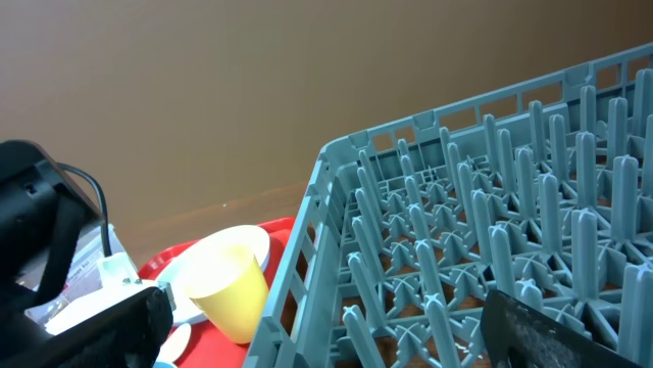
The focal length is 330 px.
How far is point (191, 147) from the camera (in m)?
0.674
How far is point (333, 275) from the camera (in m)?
0.352
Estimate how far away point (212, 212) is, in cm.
70.3
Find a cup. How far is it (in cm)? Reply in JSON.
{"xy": [235, 290], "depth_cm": 30.1}
